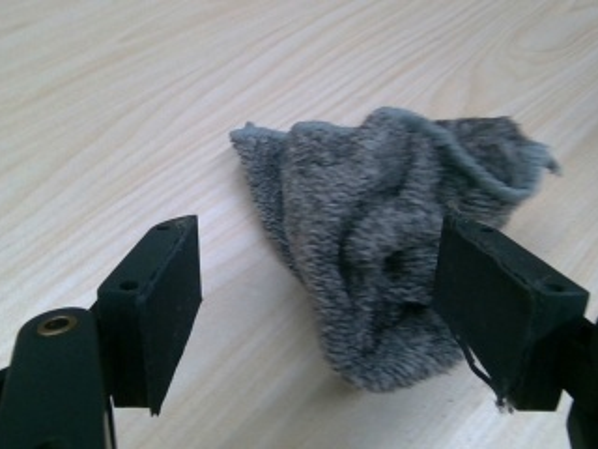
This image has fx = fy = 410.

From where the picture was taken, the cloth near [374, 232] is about sixteen centimetres away.
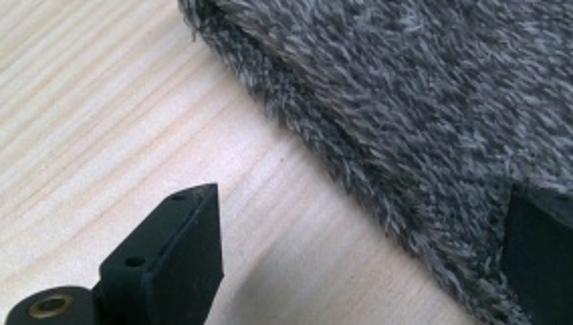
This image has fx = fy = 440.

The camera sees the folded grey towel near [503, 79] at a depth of eleven centimetres.
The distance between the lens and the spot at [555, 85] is ten centimetres.
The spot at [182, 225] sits eight centimetres from the camera.
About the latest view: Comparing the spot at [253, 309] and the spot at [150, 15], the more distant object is the spot at [150, 15].
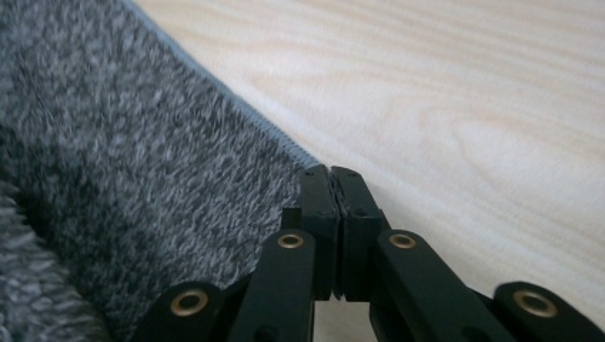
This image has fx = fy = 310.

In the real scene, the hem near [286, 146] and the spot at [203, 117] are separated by four centimetres, point to point.
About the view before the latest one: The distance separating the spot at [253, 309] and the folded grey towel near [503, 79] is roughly nine centimetres.
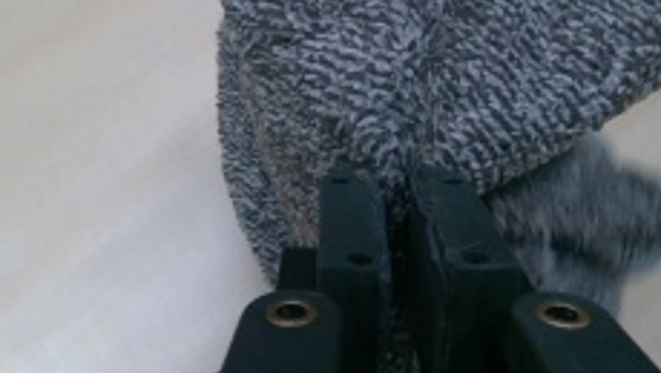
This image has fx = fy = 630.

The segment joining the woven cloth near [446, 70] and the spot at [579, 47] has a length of three centimetres.
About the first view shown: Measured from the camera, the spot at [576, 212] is twenty-one centimetres away.
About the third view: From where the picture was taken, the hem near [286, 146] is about eleven centimetres away.
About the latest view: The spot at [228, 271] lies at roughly twenty-one centimetres from the camera.
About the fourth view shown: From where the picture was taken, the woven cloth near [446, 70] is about thirteen centimetres away.
